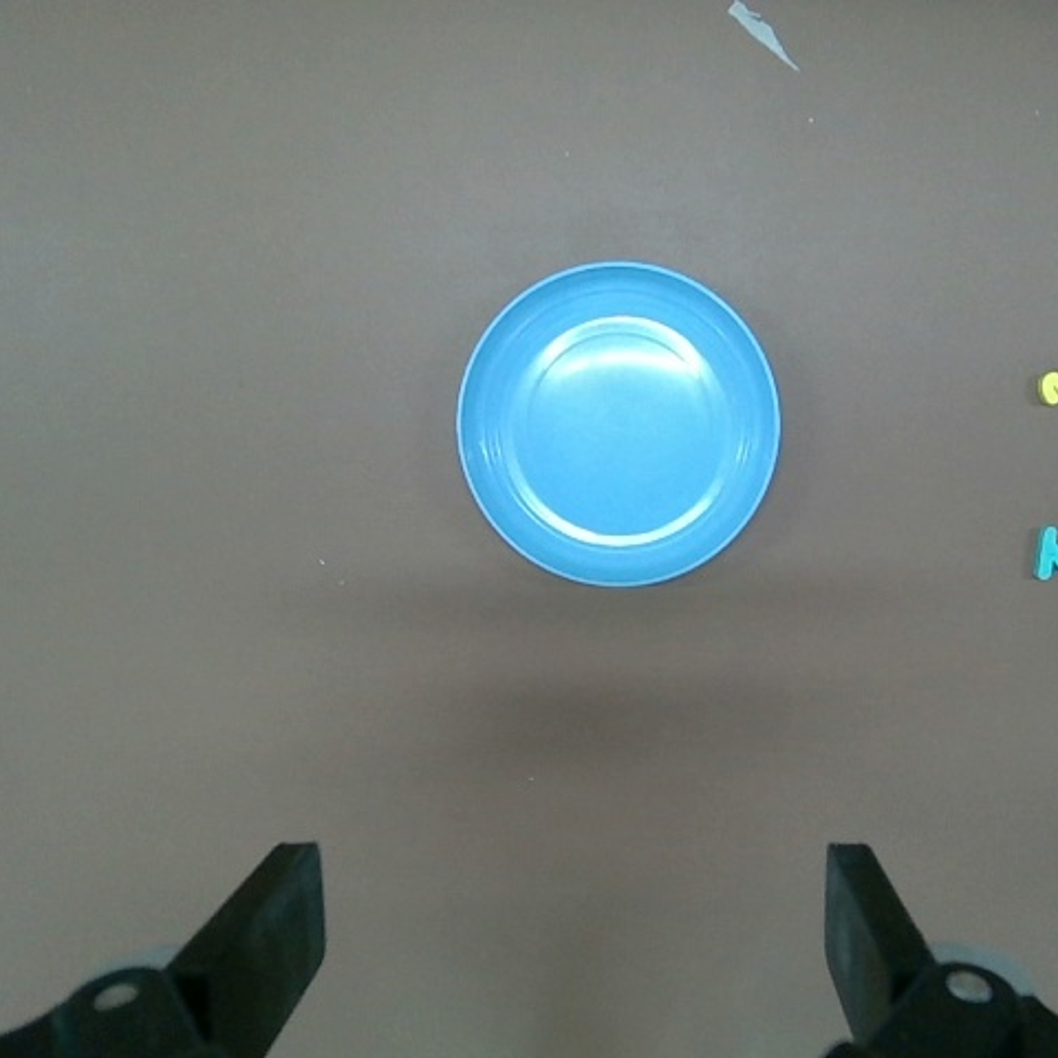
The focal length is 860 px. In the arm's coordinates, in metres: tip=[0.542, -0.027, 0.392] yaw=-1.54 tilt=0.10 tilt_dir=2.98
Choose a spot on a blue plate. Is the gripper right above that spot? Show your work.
Blue plate: at (616, 406)
Where the gripper would land: (626, 522)
Error right in the picture: about -0.005 m
Error up in the picture: about 0.073 m
Picture right, in the arm's axes = (cos(yaw), sin(yaw)) = (cos(-1.54), sin(-1.54)) = (0.031, -1.000)
Picture up, in the arm's axes = (-sin(yaw), cos(yaw)) = (1.000, 0.031)
Move = error right * picture right + error up * picture up = -0.005 * (0.031, -1.000) + 0.073 * (1.000, 0.031) = (0.073, 0.007) m
Goal = tip + move = (0.542, -0.027) + (0.073, 0.007) = (0.615, -0.020) m
Length of the move = sqrt(0.073^2 + 0.007^2) = 0.073 m
Lined up (within 0.02 m)? 0.073 >= 0.02, so no
